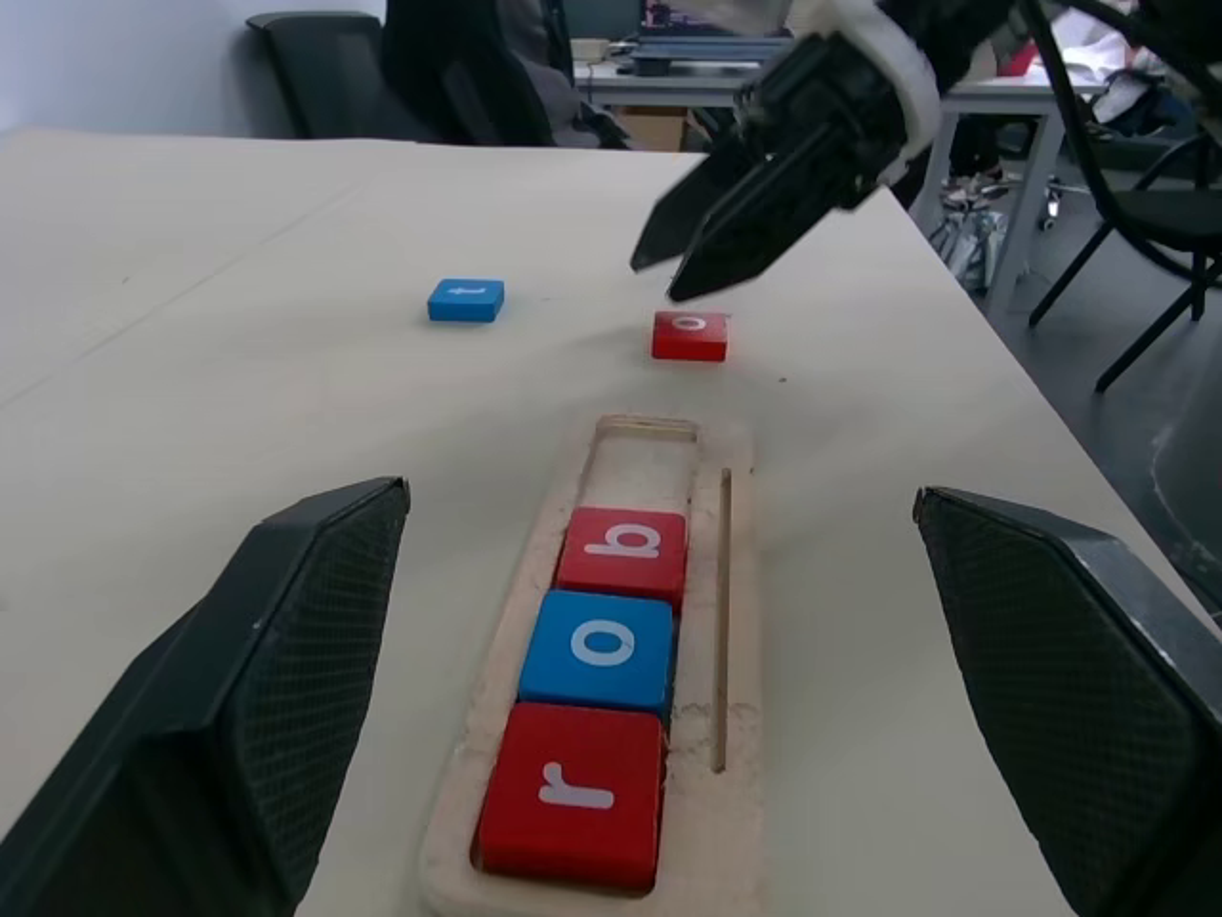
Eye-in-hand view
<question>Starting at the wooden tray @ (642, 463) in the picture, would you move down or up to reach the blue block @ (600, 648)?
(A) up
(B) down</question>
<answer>(B)</answer>
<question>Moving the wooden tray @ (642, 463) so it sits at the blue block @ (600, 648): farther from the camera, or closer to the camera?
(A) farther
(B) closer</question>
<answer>(B)</answer>
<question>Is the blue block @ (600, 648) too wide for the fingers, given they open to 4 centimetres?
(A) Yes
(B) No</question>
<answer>(B)</answer>
